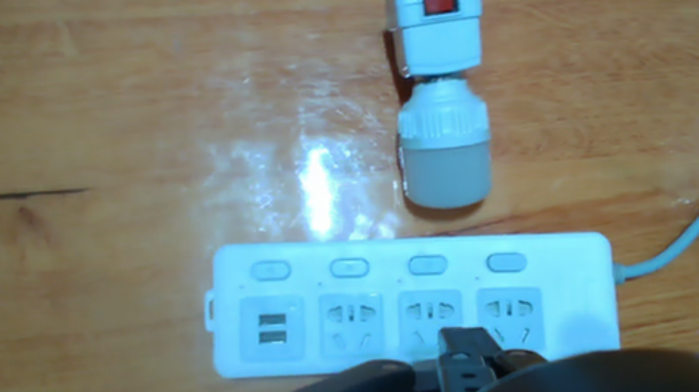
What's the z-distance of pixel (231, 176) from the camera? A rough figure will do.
39 cm

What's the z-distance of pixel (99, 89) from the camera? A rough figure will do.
40 cm

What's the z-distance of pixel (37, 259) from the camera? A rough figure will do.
39 cm

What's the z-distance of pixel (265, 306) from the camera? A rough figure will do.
35 cm

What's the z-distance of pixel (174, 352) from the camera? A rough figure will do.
38 cm

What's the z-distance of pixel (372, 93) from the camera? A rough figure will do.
40 cm

